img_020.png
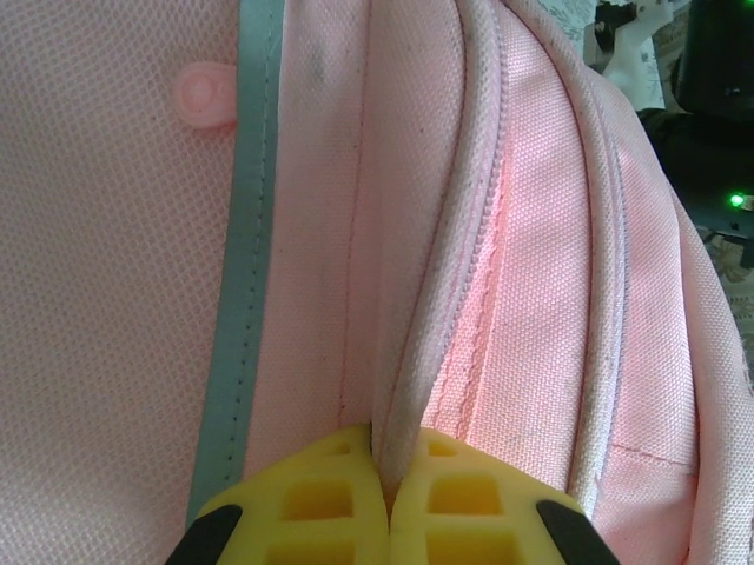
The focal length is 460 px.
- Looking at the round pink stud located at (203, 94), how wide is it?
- 1.4 centimeters
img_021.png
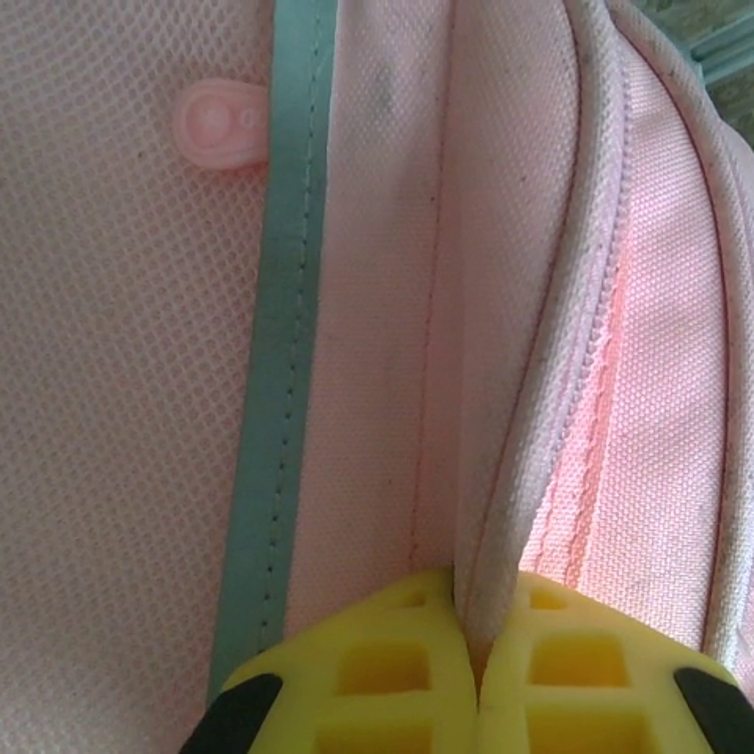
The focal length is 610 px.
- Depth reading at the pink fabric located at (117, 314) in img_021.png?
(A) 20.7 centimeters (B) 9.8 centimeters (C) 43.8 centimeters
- B
